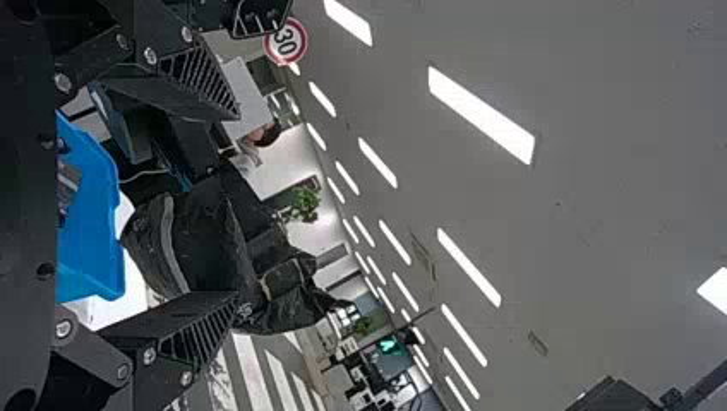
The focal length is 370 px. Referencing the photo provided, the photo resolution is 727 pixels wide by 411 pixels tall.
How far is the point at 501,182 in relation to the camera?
3.221 metres

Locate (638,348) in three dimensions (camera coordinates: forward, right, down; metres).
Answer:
(2.623, 1.915, 1.031)

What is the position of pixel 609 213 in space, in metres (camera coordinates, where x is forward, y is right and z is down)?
(2.319, 1.507, 0.059)

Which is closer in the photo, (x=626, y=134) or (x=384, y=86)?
(x=626, y=134)

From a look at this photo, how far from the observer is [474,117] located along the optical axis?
3.047m

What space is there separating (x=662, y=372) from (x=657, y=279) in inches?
31.87

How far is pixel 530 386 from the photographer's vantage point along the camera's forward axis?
4.733 m

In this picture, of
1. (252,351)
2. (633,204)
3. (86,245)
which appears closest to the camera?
(86,245)

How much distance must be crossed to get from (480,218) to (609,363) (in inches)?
64.66

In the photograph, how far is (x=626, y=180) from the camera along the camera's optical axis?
6.873 ft

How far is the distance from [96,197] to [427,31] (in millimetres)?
3144

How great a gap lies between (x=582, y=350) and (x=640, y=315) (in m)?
0.985

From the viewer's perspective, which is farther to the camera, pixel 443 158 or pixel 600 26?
pixel 443 158

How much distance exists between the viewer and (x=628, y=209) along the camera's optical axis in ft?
7.129

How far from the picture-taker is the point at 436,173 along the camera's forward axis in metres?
4.316

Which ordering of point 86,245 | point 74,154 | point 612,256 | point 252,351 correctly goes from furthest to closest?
point 252,351
point 612,256
point 74,154
point 86,245

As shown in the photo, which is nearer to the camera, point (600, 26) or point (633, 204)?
point (600, 26)

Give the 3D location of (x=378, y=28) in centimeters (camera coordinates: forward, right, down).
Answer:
(397.1, 9.4, -188.4)

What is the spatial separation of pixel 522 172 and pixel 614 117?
962 millimetres

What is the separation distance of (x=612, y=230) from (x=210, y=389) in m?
2.847

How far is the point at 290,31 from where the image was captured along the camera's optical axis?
149.91 inches

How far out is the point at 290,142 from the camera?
23.893ft

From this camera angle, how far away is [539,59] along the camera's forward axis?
7.464 ft
